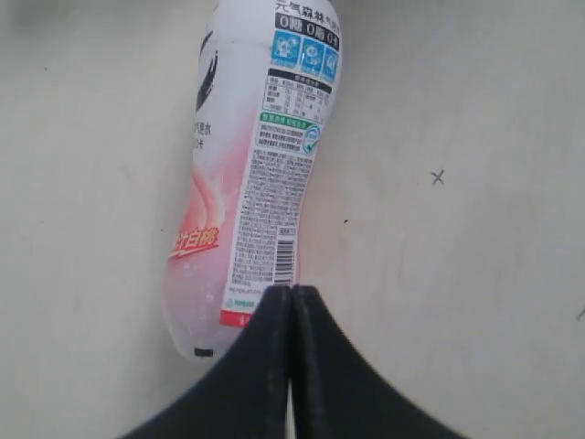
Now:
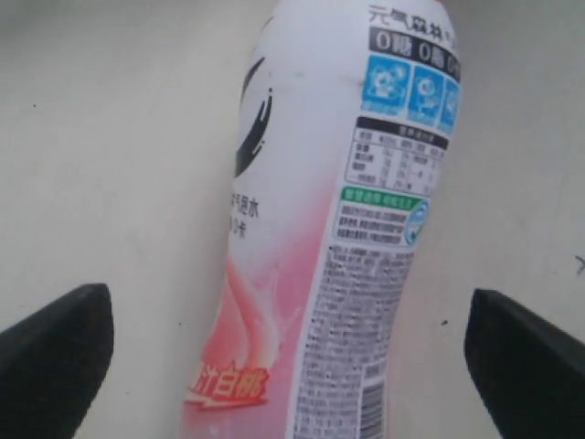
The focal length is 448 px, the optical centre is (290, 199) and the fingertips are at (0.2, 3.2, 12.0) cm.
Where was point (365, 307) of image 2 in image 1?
[278, 190]
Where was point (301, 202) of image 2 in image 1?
[236, 123]
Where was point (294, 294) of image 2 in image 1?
[234, 181]
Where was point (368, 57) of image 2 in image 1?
[274, 31]
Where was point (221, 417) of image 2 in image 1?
[190, 258]
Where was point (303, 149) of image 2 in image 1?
[236, 89]
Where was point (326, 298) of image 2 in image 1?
[253, 183]
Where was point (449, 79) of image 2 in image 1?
[328, 47]
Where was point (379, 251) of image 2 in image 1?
[286, 154]
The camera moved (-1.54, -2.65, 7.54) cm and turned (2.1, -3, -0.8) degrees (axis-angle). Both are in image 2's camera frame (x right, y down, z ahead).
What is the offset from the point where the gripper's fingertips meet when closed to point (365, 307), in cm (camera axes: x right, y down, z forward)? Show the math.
Match in image 1: (278, 190)
Lens distortion: small
With the camera's turn undone = (278, 190) rotated by (-2.1, 3, 0.8) degrees = (301, 206)
Parallax in y = 206 - 307 = -101 px
Pixels from centre = 206 - 199 = 7 px
Depth = (focal length * move down - pixels from centre * move ahead) / parallax = (448 * (-2.65) - 7 * 7.54) / (-101) = (-1187.2 - 52.78) / (-101) = -1239.98 / (-101) = 12.3 cm
Right of the camera = (x - centre x) * depth / focal length = (365 - 290) * 12.3 / 448 = 2.1 cm
Down from the camera = (y - centre y) * depth / focal length = (307 - 199) * 12.3 / 448 = 3.0 cm
Offset = (right, down, depth) - fingertips = (2.1, 3.0, 12.3) - (0.2, 3.2, 12.0) = (1.9, -0.2, 0.3) cm
Is that point where the fingertips would close? yes
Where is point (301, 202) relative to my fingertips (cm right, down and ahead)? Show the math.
Match in image 1: (236, 123)
Lens distortion: small
With the camera's turn undone = (236, 123) rotated by (-2.1, 3, 0.8) degrees = (261, 140)
Parallax in y = 140 - 202 = -62 px
Pixels from centre = 140 - 199 = -59 px
Depth = (focal length * move down - pixels from centre * move ahead) / parallax = (448 * (-2.65) - (-59) * 7.54) / (-62) = (-1187.2 - (-444.86)) / (-62) = -742.34 / (-62) = 12.0 cm
Right of the camera = (x - centre x) * depth / focal length = (301 - 290) * 12.0 / 448 = 0.3 cm
Down from the camera = (y - centre y) * depth / focal length = (202 - 199) * 12.0 / 448 = 0.1 cm
Offset = (right, down, depth) - fingertips = (0.3, 0.1, 12.0) - (0.2, 3.2, 12.0) = (0.1, -3.1, 0.0) cm
Is that point where the fingertips would close? no
